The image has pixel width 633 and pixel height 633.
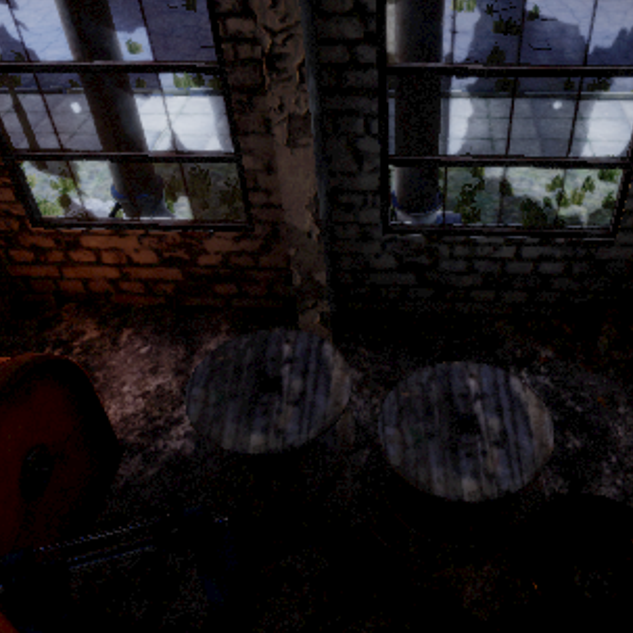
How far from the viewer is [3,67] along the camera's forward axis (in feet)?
25.0

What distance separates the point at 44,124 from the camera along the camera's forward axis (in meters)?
15.6

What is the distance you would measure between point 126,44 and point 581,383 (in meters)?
15.4

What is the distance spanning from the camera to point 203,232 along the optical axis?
28.6 feet

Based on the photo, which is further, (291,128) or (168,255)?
(168,255)

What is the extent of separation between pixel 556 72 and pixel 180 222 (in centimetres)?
487

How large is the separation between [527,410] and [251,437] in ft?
8.23

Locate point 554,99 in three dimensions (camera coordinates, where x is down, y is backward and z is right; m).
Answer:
(-5.05, -14.85, 5.57)

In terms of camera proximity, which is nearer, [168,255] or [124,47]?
[168,255]

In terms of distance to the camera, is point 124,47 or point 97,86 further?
point 124,47

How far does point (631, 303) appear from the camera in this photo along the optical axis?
8299 millimetres

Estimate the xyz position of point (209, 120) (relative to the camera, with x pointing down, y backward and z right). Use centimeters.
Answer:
(-440, -1519, -227)

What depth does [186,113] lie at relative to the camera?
15507 mm

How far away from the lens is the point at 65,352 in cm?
911

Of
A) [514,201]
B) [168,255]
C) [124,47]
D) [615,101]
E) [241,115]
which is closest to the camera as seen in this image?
[241,115]

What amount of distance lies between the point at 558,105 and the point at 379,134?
9055 millimetres

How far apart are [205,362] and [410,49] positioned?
4.30m

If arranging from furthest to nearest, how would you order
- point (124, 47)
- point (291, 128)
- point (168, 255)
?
point (124, 47) → point (168, 255) → point (291, 128)

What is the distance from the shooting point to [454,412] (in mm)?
6060

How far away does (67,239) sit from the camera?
910cm

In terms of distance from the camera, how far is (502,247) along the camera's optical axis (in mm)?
8178

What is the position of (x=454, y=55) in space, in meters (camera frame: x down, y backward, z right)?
(-6.89, -17.14, 3.70)

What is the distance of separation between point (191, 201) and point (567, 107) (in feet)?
28.1
